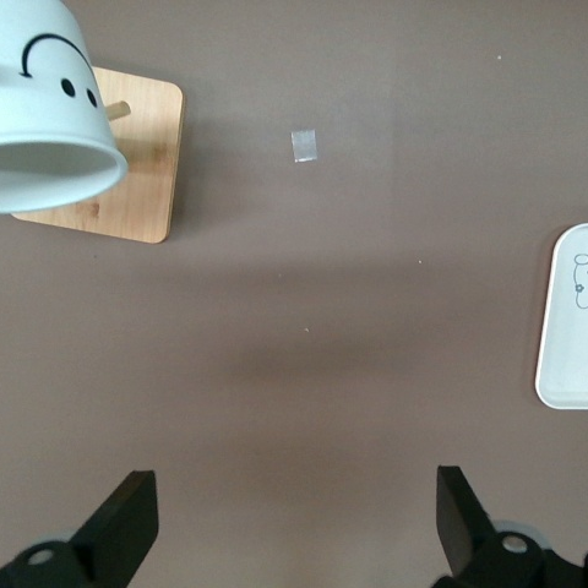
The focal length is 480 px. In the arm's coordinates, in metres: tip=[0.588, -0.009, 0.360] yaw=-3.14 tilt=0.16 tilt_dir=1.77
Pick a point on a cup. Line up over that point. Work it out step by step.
Cup: at (7, 110)
Where the gripper would land: (309, 273)
Offset right in the image ≈ -0.123 m
Offset up in the image ≈ 0.132 m
Image right, in the arm's axes = (cos(yaw), sin(yaw)) = (cos(-3.14), sin(-3.14)) = (-1.000, -0.002)
Image up, in the arm's axes = (-sin(yaw), cos(yaw)) = (0.002, -1.000)
Move = offset right × image right + offset up × image up = -0.123 × (-1.000, -0.002) + 0.132 × (0.002, -1.000) = (0.123, -0.132) m
Target = tip + move = (0.588, -0.009) + (0.123, -0.132) = (0.711, -0.141) m
Distance to move = √(0.123² + (-0.132)²) = 0.180 m
Already lined up (within 0.02 m)? 0.180 ≥ 0.02, so no
